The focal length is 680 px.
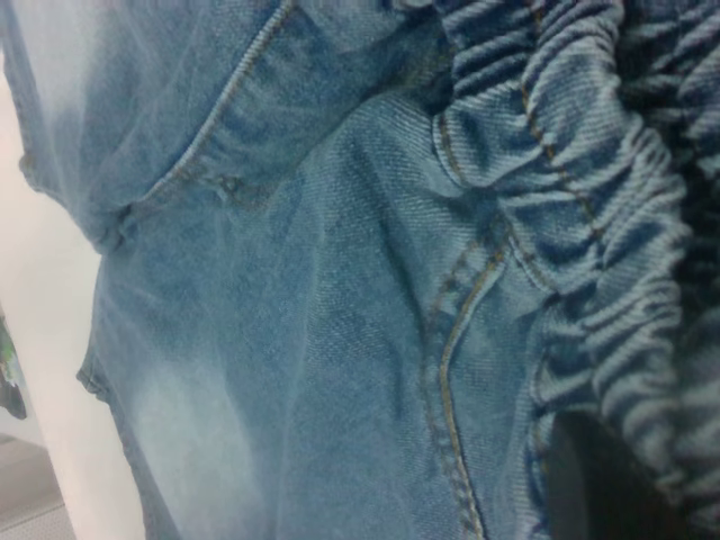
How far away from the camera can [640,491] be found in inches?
3.74

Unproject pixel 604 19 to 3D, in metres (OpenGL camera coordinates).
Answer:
(0.043, 0.044, -0.119)

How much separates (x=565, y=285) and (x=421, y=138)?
0.048m

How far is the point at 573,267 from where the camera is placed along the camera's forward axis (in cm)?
13.7

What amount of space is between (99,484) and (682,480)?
2.183 feet

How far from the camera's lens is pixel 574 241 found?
0.135m

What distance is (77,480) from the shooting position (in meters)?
0.779

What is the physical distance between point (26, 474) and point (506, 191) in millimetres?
3469

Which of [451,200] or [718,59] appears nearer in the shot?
[718,59]

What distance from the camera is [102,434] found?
24.10 inches

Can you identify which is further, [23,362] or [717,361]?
[23,362]

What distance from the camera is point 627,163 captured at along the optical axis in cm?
12.3

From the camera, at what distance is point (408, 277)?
0.184 meters

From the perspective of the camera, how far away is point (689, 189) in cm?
11.9

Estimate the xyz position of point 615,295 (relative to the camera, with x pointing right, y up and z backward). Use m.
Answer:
(0.048, -0.003, -0.126)

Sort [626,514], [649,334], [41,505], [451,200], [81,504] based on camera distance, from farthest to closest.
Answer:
[41,505] → [81,504] → [451,200] → [649,334] → [626,514]

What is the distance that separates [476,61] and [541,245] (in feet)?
0.131

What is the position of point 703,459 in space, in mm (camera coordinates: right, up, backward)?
(55, -29, -109)

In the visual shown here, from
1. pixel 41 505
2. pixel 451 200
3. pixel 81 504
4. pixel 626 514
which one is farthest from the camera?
pixel 41 505

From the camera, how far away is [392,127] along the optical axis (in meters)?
0.166

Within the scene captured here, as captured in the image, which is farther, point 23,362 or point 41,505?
point 41,505
